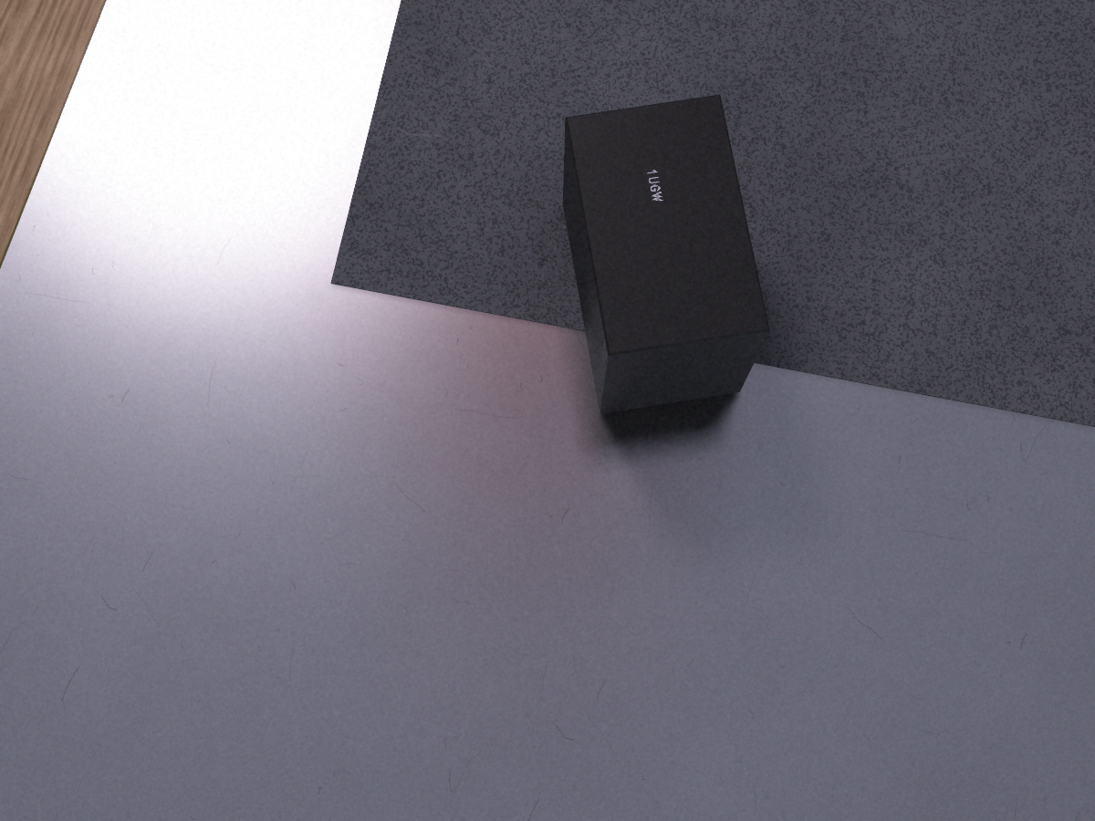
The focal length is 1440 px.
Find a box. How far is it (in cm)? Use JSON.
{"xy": [662, 254], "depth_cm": 53.6}
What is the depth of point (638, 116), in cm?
55.0
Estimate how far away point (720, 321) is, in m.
0.53
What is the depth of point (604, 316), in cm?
53.0
